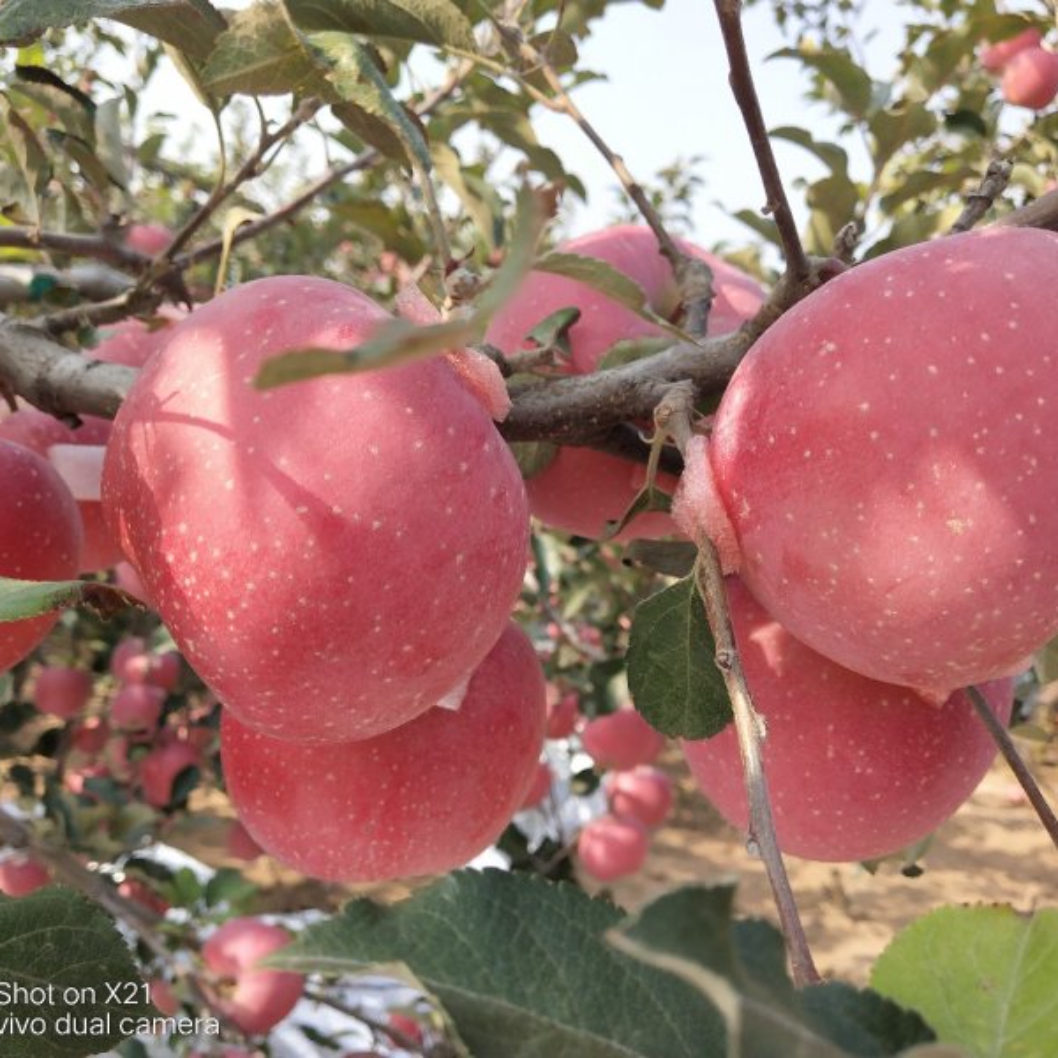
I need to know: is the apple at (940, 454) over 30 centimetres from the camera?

nope

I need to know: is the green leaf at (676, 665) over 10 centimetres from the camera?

yep

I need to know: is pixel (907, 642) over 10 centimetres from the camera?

yep

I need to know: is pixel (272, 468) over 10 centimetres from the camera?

yep

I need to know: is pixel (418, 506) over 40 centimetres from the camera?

nope

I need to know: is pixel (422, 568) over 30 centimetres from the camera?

nope

